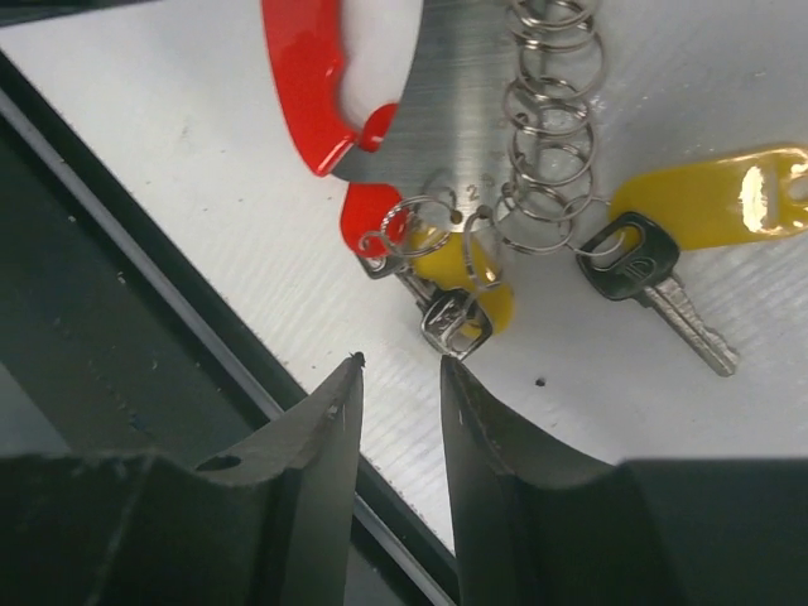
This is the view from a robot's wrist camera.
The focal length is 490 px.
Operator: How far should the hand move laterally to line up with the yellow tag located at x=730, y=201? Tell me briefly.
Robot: 8.3 centimetres to the right.
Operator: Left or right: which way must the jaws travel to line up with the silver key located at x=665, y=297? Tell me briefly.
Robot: right
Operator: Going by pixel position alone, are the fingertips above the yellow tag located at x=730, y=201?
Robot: No.
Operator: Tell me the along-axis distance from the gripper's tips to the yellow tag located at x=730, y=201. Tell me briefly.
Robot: 1.5 centimetres in the pointing direction.
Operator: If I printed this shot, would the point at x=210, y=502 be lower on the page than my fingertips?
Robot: Yes.
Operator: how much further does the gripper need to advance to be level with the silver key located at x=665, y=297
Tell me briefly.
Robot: Approximately 0.6 centimetres.
